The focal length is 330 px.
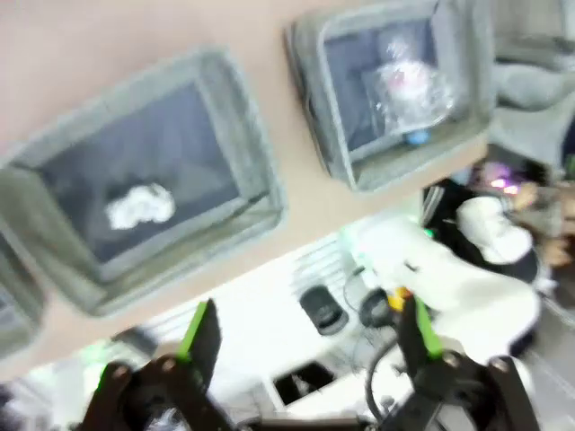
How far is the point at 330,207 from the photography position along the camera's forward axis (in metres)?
0.49

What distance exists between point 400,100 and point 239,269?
33.2cm

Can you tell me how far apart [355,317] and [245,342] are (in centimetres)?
32.2

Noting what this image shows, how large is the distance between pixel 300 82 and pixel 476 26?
0.28 metres

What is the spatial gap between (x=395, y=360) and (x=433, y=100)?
79.5 centimetres

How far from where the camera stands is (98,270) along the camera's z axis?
1.205 feet

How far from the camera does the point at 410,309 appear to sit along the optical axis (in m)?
0.12

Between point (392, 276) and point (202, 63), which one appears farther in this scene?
point (392, 276)

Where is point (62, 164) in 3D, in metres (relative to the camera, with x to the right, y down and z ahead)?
(-0.259, -0.063, 0.301)

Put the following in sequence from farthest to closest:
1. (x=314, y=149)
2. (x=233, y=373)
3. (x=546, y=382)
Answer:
(x=546, y=382) > (x=233, y=373) > (x=314, y=149)

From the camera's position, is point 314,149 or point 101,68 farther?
point 314,149

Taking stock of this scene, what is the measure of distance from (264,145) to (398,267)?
434mm

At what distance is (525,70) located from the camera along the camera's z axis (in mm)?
953

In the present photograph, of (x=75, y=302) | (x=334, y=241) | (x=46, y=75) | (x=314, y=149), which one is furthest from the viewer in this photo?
(x=334, y=241)

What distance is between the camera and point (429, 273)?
0.57m

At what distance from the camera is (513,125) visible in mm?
1027

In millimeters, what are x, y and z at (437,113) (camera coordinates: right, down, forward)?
(192, -140, 384)

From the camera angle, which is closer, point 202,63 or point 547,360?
point 202,63

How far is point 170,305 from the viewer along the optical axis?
1.498 ft

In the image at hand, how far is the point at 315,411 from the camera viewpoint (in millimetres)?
879

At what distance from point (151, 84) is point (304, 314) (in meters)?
0.65

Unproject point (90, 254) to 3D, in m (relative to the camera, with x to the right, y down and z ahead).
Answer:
(-0.256, 0.044, 0.358)

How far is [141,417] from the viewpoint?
0.283 ft
